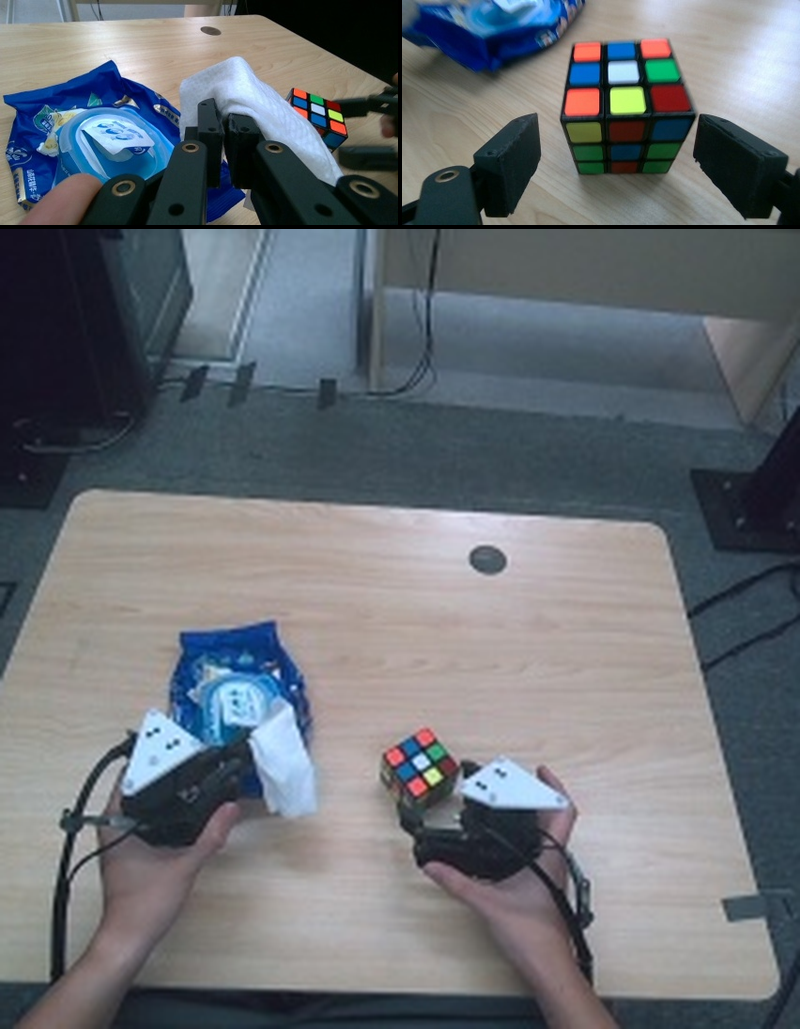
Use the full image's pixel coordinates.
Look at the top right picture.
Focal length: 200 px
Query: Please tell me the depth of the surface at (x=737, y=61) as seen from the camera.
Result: That's 200mm.
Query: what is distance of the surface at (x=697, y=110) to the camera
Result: 164mm.
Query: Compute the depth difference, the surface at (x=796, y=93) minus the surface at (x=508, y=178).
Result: It's 101mm farther away.
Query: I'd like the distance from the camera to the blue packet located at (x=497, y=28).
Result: Maybe 212mm.
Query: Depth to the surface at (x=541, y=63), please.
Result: I'd say 224mm.
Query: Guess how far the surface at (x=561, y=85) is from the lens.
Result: Close to 197mm.
